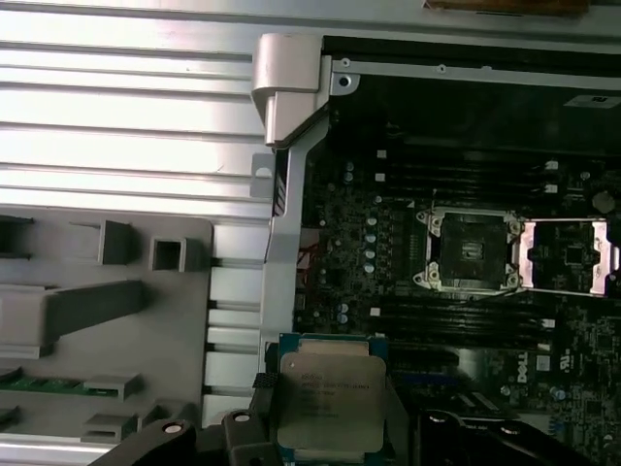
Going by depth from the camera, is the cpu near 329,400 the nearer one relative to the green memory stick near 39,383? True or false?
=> True.
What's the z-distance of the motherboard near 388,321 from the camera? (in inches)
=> 13.2 inches.
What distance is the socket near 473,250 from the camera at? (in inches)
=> 13.3 inches.
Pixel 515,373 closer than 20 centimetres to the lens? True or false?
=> False.
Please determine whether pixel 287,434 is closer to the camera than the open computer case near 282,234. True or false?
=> True.
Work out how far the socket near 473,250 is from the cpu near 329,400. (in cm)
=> 23.8 centimetres.
